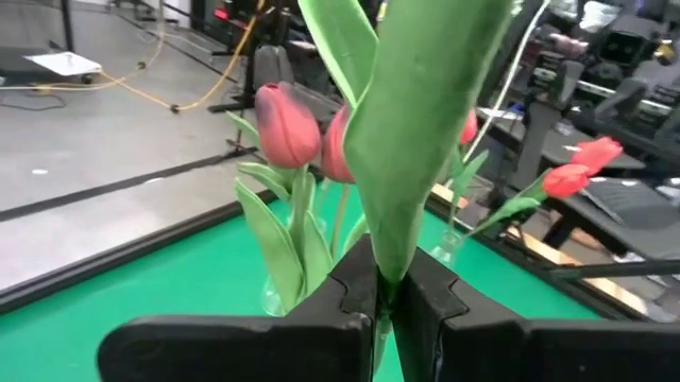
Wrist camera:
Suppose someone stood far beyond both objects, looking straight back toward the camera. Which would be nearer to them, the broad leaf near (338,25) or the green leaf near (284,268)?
The green leaf

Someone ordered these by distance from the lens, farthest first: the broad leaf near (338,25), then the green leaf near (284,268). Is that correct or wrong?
Wrong

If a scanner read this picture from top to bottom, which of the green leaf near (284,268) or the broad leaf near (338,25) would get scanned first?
The broad leaf

